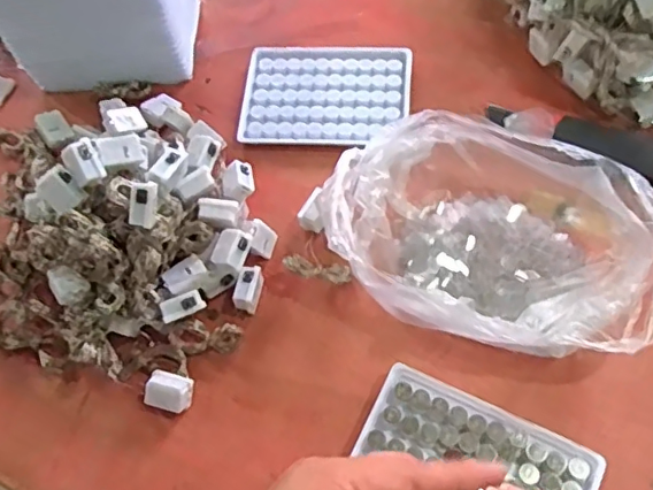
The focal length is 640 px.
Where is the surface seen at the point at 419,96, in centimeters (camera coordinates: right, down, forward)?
(7.2, -11.6, 49.5)

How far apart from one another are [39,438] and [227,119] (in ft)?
0.856

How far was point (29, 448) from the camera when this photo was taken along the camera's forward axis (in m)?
0.401

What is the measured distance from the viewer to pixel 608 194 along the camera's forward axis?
1.283 feet

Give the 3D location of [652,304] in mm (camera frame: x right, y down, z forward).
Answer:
(184, 33, 356)

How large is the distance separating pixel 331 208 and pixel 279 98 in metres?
0.149

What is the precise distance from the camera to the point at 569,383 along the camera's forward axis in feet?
1.273

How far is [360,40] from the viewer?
1.732 feet

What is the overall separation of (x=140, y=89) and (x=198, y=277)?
0.635 feet

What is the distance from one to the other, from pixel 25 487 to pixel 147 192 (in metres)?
0.193

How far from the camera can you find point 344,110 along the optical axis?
49.2 cm

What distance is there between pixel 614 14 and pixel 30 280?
0.443 meters

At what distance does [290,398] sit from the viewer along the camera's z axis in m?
0.399

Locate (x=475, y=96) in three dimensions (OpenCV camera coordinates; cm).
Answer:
(11.6, -11.6, 49.3)

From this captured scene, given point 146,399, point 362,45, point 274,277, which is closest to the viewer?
point 146,399

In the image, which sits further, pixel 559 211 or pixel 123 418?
pixel 559 211

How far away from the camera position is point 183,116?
48.4 centimetres

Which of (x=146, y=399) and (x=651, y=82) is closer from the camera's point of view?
(x=146, y=399)

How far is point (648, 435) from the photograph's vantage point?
371 mm

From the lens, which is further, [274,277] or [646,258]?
[274,277]

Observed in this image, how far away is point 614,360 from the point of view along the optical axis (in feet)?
1.289

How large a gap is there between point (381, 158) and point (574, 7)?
0.187 meters

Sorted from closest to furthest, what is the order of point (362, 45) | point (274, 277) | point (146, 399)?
point (146, 399) → point (274, 277) → point (362, 45)
